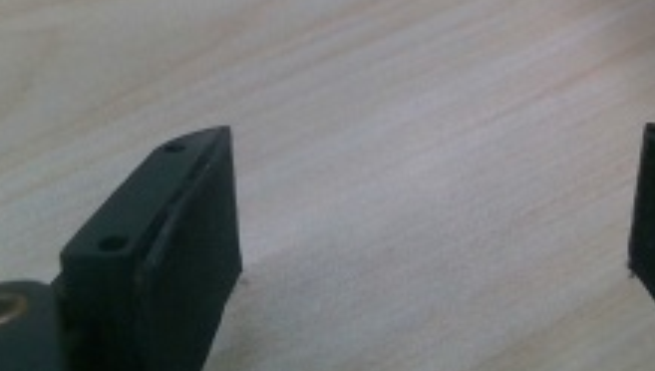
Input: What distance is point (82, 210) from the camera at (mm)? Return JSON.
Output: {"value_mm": 134}
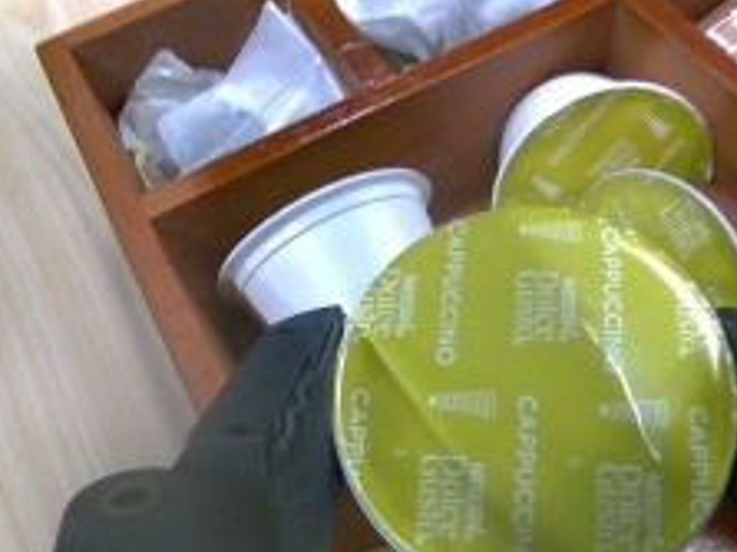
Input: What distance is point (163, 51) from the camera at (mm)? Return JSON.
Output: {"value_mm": 198}
